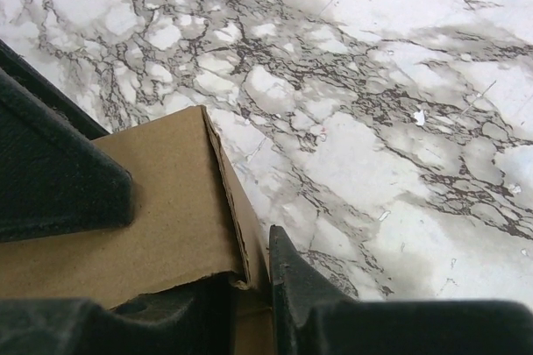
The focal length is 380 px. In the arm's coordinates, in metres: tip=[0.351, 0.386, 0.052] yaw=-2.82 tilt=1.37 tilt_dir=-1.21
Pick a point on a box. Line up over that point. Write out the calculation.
Box: at (191, 240)
Going straight down, the gripper lands at: (253, 234)
Offset right in the picture ~ -0.001 m
Offset up in the picture ~ -0.024 m
Picture right, in the arm's axes = (cos(yaw), sin(yaw)) = (cos(-2.82), sin(-2.82)) = (-0.949, -0.316)
Picture up, in the arm's axes = (-sin(yaw), cos(yaw)) = (0.316, -0.949)
Move = offset right * picture right + offset up * picture up = -0.001 * (-0.949, -0.316) + (-0.024) * (0.316, -0.949) = (-0.007, 0.023) m
New position = tip + move = (0.351, 0.386) + (-0.007, 0.023) = (0.344, 0.409) m
Distance to move = sqrt((-0.007)**2 + 0.023**2) = 0.024 m
Lined up before the move (within 0.02 m)? 0.024 >= 0.02, so no
